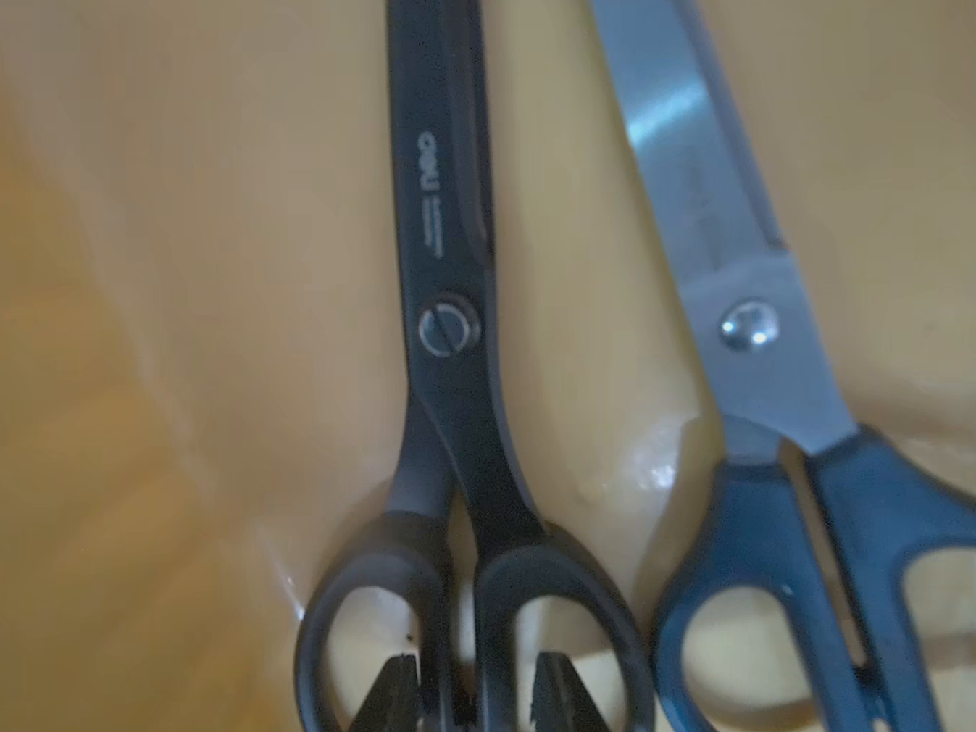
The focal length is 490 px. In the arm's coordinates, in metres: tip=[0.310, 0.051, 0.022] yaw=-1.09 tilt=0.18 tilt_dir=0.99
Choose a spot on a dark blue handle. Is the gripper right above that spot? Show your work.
Dark blue handle: at (895, 514)
Where the gripper would land: (485, 662)
Error right in the picture ~ 0.065 m
Error up in the picture ~ 0.036 m
Picture right, in the arm's axes = (cos(yaw), sin(yaw)) = (cos(-1.09), sin(-1.09)) = (0.462, -0.887)
Picture up, in the arm's axes = (-sin(yaw), cos(yaw)) = (0.887, 0.462)
Move = error right * picture right + error up * picture up = 0.065 * (0.462, -0.887) + 0.036 * (0.887, 0.462) = (0.062, -0.041) m
Goal = tip + move = (0.310, 0.051) + (0.062, -0.041) = (0.372, 0.010) m
Length of the move = sqrt(0.062**2 + (-0.041)**2) = 0.074 m
Lined up (within 0.02 m)? 0.074 >= 0.02, so no
